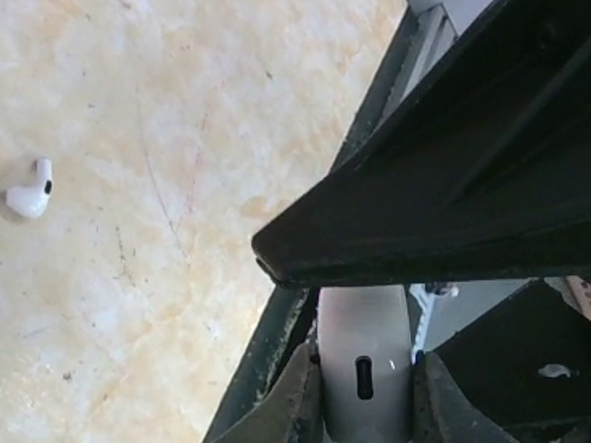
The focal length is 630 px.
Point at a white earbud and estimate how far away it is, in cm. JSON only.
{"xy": [29, 198], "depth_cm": 27.7}
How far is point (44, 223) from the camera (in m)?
0.291
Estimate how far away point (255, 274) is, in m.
0.403
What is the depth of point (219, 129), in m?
0.399
